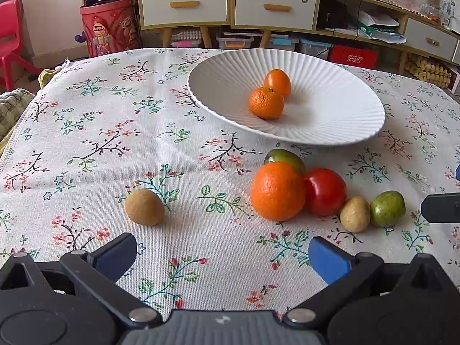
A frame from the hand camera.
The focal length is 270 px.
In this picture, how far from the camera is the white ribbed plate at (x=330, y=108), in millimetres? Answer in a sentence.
The white ribbed plate at (x=330, y=108) appears at a camera distance of 287 millimetres.

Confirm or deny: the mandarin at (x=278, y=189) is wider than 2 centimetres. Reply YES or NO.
YES

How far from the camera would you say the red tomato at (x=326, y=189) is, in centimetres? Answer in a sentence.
From the lens, the red tomato at (x=326, y=189) is about 18 centimetres away.

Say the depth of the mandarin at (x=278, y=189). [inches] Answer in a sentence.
The estimated depth of the mandarin at (x=278, y=189) from the camera is 7 inches.

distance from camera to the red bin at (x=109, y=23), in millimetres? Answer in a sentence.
The distance from the camera to the red bin at (x=109, y=23) is 969 millimetres.

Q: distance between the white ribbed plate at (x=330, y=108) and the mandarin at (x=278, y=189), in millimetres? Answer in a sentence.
The mandarin at (x=278, y=189) lies at a distance from the white ribbed plate at (x=330, y=108) of about 167 millimetres.

